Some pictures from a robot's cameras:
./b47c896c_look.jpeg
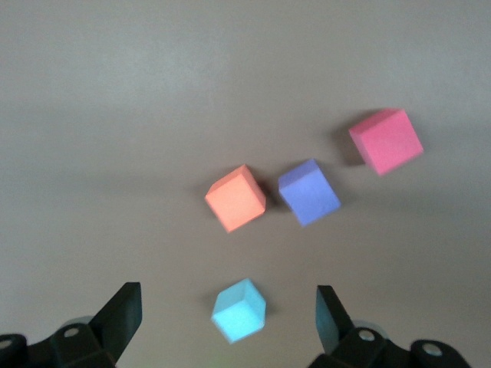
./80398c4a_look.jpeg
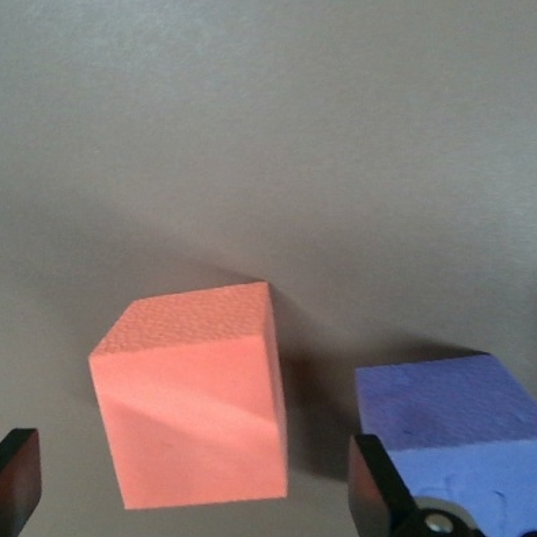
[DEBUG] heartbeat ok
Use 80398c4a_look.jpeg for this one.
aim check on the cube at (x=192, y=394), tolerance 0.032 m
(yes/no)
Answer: yes
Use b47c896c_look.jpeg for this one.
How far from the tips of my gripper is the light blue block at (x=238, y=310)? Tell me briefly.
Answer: 0.326 m away.
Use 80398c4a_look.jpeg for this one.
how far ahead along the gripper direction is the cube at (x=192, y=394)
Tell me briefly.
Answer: 0.010 m more.
